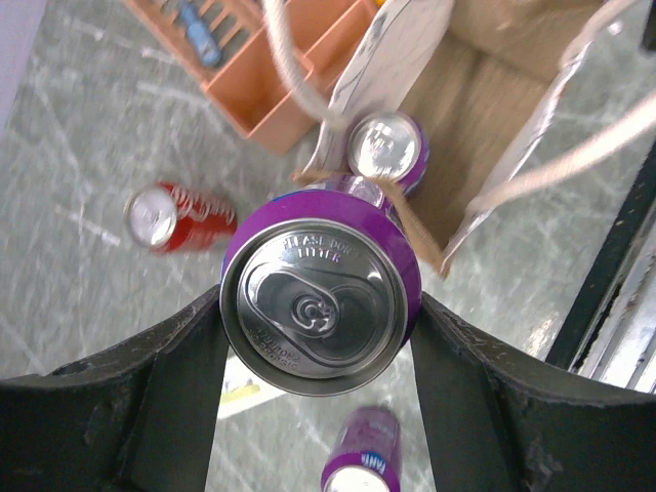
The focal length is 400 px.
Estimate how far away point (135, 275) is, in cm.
47.9
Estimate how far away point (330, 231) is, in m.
0.110
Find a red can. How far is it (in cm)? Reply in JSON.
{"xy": [171, 217], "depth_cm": 34.2}
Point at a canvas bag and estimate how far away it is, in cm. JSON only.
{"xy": [482, 71], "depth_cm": 39.2}
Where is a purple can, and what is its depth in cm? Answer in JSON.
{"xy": [365, 458], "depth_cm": 31.7}
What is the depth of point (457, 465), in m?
0.086
